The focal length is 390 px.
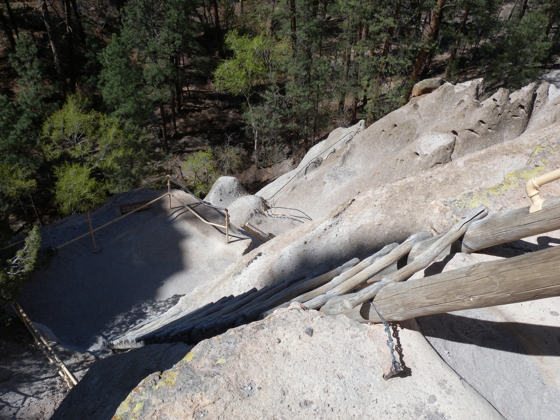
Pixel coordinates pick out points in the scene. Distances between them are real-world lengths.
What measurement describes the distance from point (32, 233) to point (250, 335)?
311 inches

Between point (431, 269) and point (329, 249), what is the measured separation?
2431mm

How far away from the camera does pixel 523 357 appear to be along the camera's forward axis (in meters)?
3.71

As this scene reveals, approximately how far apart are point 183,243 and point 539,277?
35.7 ft

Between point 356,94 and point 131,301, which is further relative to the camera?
point 356,94

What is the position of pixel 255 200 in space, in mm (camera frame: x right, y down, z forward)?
(-946, -359, 15398)

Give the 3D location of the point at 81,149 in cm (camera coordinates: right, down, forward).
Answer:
(-1038, -316, 2061)

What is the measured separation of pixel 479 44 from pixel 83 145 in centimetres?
3159

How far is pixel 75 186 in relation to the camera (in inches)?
751

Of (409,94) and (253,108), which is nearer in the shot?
(409,94)

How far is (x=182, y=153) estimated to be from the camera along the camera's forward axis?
28.8m

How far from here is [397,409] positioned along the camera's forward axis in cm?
329

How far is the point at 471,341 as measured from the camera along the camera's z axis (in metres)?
3.88

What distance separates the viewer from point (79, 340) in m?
9.55

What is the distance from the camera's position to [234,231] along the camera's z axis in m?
12.8

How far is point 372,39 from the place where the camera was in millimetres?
20391

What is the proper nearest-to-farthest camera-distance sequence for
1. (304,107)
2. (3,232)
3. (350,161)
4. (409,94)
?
(3,232)
(350,161)
(409,94)
(304,107)

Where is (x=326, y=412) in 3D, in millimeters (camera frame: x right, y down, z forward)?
(392, 1710, 3320)

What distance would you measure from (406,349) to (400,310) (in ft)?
1.44

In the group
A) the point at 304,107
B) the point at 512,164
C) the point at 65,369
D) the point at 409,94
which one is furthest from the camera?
the point at 304,107

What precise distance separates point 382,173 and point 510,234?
9.23 meters

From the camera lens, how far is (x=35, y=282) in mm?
10375

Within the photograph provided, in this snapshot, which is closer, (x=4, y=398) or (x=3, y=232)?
(x=4, y=398)
